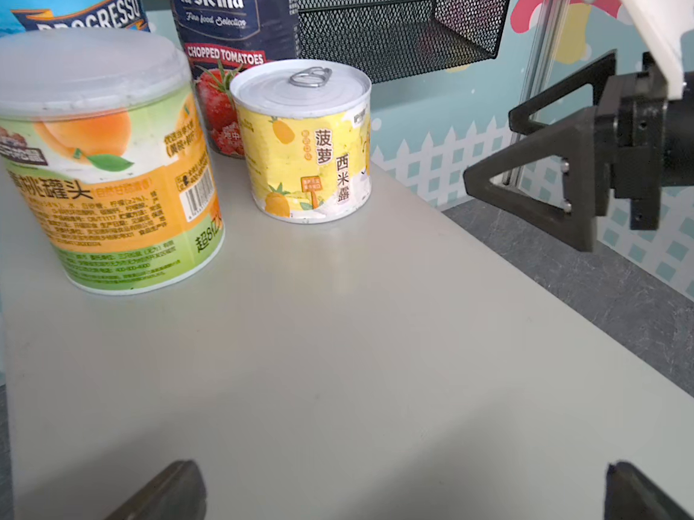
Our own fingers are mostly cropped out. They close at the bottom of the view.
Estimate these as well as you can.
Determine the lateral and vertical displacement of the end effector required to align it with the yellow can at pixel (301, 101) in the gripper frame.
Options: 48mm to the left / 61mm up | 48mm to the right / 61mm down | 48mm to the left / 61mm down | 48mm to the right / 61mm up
48mm to the left / 61mm up
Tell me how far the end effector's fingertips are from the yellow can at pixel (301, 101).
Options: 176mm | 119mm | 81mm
176mm
